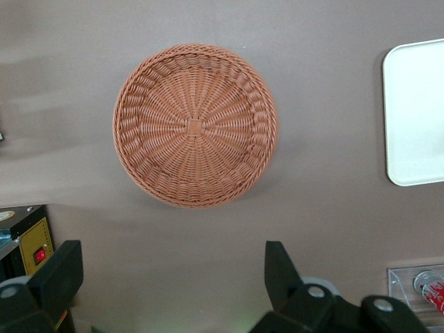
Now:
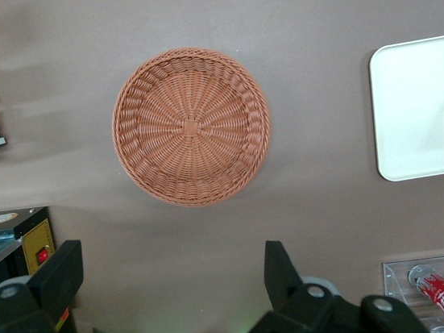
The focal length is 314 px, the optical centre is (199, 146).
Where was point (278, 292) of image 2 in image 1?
on the gripper
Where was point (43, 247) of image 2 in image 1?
[41, 246]
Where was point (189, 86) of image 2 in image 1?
[194, 84]
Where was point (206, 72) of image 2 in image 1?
[211, 70]
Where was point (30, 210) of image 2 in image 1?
[27, 209]
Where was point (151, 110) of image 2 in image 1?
[153, 107]
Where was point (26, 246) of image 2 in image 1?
[23, 246]
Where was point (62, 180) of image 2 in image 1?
[61, 178]
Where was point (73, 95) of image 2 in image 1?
[73, 91]
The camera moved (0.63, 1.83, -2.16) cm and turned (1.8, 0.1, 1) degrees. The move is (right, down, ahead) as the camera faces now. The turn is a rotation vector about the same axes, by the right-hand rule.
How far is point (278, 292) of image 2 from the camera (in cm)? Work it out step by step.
Match in image 1: it moves with the camera, so can't triangulate
Depth by eye: about 12.3 cm
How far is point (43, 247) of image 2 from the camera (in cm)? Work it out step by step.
Match in image 1: (41, 246)
Lens distortion: small
With the camera's turn undone = (41, 246) rotated by (-1.8, -0.1, -1) degrees = (40, 260)
Parallax in y = 260 - 247 = 13 px
Pixels from centre = 260 - 146 = 114 px
Depth = (focal length * move down - pixels from centre * move ahead) / parallax = (314 * 1.83 - 114 * (-2.16)) / 13 = (574.62 - (-246.24)) / 13 = 820.86 / 13 = 63.1 cm
